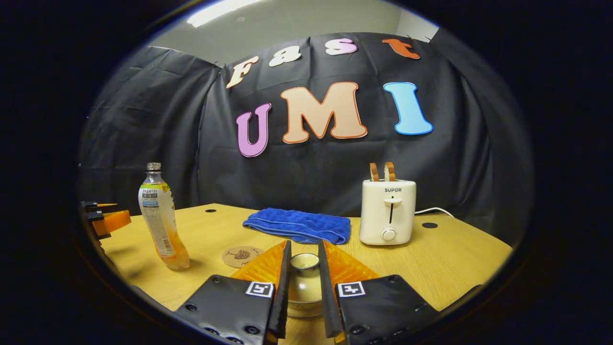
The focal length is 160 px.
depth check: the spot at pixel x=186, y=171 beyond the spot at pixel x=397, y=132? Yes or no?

Yes

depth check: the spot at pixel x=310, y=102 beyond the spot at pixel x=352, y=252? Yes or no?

Yes

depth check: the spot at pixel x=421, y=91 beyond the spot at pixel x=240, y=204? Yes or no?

No

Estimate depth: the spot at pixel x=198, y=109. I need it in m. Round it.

0.82

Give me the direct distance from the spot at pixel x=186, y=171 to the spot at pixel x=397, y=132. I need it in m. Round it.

1.20

